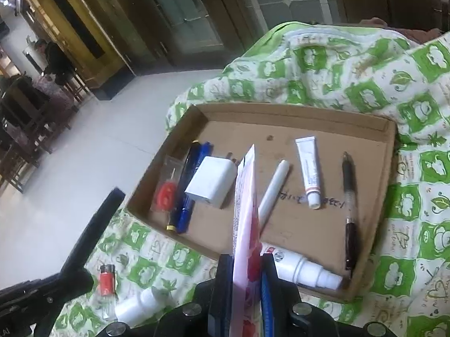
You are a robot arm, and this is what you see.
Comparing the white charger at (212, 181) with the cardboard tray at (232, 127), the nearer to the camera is the white charger.
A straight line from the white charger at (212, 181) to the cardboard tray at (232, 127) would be 120 mm long.
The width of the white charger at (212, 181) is 49 mm.
